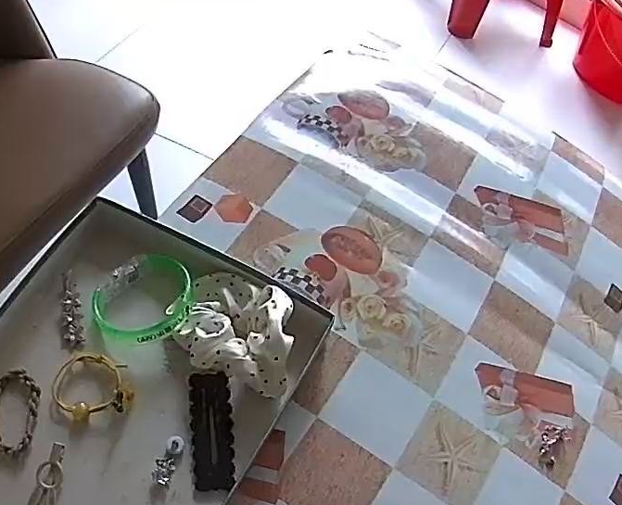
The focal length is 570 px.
[INFO] nearer item, pixel (349, 62) vs pixel (344, 18): Pixel (349, 62).
[INFO] closer one (pixel (446, 477), pixel (56, 68)): Pixel (446, 477).
[INFO] point-to-point distance pixel (583, 412)–pixel (349, 62): 41.6cm.
[INFO] point-to-point distance pixel (277, 84)–pixel (417, 23): 57.0cm.
